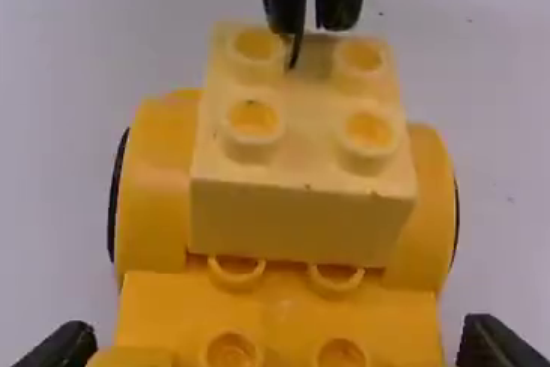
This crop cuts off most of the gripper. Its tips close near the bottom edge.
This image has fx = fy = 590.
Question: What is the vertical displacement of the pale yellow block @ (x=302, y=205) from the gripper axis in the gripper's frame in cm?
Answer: up 2.7

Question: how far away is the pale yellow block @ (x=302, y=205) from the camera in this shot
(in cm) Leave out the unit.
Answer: 8.5

